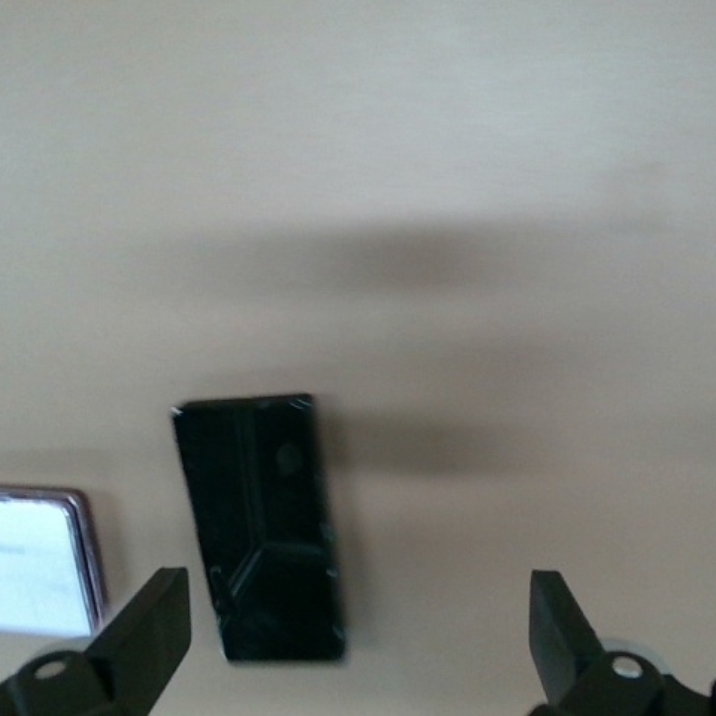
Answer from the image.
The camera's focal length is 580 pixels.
**If the camera panned right, would the white-pink flip phone's distance from the centre of the view grow?**
Yes

**Which half of the photo should I crop off to remove the white-pink flip phone, right or left?**
Left

